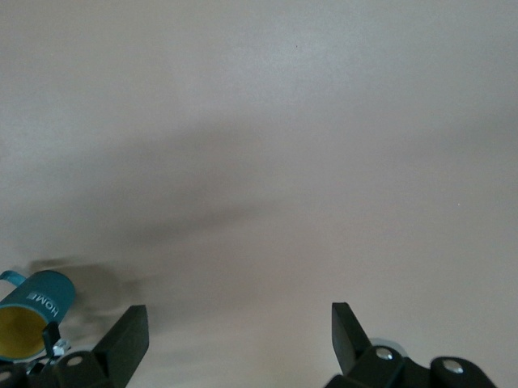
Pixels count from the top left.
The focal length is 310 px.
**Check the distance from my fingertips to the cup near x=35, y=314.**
0.389 meters

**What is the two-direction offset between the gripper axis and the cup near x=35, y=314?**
left 0.284 meters / down 0.124 meters

